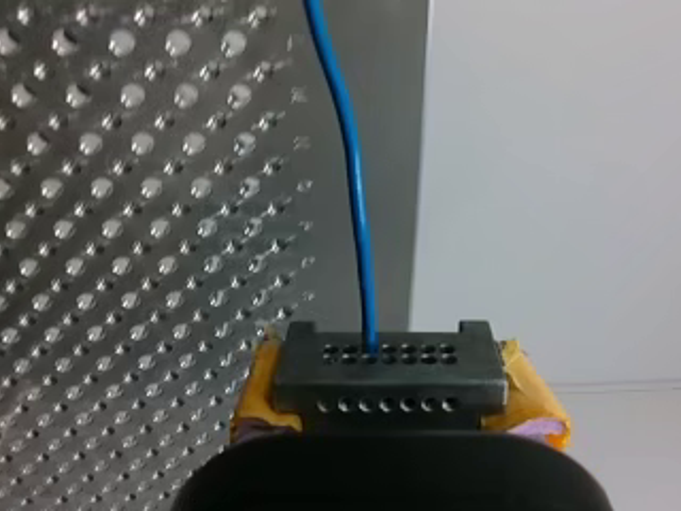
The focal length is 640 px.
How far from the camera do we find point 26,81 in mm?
248

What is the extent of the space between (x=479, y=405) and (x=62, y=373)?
27.7cm

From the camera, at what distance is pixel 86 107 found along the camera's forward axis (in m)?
0.254

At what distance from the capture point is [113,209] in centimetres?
27.9

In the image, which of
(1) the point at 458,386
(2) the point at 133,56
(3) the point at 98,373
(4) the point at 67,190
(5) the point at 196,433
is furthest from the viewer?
(5) the point at 196,433

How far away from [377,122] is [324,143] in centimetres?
2.3

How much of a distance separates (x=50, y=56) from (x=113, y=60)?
0.074ft

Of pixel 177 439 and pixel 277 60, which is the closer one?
pixel 277 60

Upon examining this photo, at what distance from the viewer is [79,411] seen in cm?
34.8

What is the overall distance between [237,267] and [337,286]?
0.155 ft

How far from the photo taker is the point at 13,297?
304mm

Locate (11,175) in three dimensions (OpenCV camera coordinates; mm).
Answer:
(-132, -32, 269)

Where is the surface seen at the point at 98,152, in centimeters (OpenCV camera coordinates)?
(-9.6, -4.1, 26.5)

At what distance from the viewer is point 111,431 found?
35.7 cm

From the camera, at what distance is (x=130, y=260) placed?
0.294 metres

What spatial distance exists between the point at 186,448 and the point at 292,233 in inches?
6.18

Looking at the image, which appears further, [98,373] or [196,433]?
[196,433]

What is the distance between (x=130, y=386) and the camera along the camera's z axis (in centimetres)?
33.7

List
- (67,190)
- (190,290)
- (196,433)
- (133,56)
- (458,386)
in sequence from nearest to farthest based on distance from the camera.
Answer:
(458,386) < (133,56) < (67,190) < (190,290) < (196,433)

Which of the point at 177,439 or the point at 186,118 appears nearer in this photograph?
the point at 186,118

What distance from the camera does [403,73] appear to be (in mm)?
248

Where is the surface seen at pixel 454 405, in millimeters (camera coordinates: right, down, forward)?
(20, 26, 111)

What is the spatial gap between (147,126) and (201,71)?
0.032m
